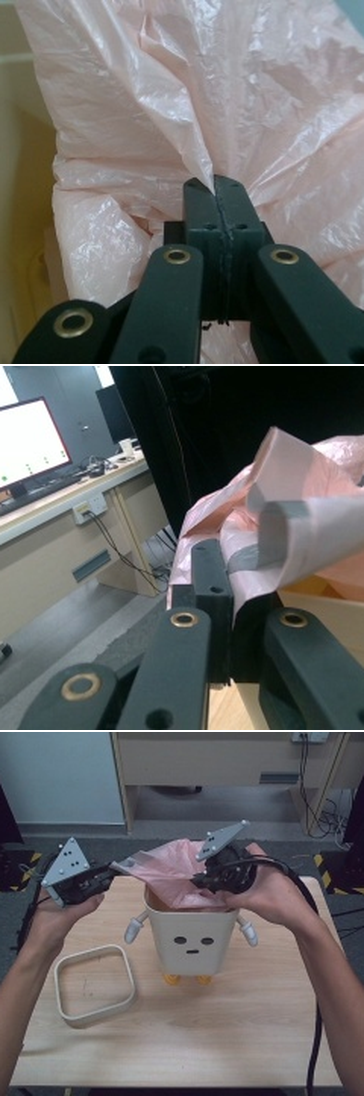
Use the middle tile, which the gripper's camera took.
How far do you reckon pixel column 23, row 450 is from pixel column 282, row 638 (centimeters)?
approximately 182.7 centimeters

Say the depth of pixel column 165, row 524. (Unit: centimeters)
approximately 191.2 centimeters

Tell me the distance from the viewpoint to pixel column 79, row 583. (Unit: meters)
approximately 1.548 meters

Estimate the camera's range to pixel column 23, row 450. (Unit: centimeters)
approximately 162.8 centimeters

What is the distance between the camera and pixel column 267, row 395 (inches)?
approximately 49.1 inches

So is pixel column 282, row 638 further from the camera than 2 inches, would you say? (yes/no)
yes

